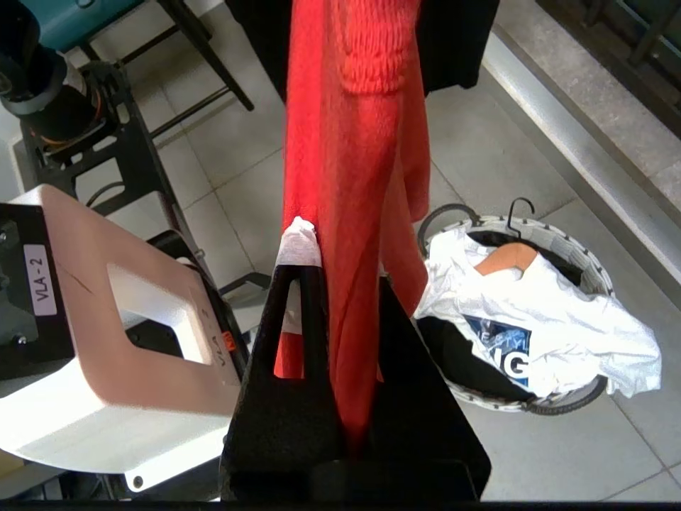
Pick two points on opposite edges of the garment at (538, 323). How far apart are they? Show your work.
Physical size: about 20.2 cm
Edge pixels: (507, 376), (565, 279)
Size in pixels = sqrt((565 - 507)^2 + (376 - 279)^2) = 113 px
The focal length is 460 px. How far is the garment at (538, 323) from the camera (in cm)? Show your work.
Distance = focal length * physical size / size in pixels = 460 * 20.2 / 113 = 82.2 cm
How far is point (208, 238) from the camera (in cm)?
145.8
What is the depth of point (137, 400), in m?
0.261
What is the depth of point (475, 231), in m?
0.925
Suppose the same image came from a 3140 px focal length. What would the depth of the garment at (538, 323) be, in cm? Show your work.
Distance = focal length * physical size / size in pixels = 3140 * 20.2 / 113 = 561.3 cm
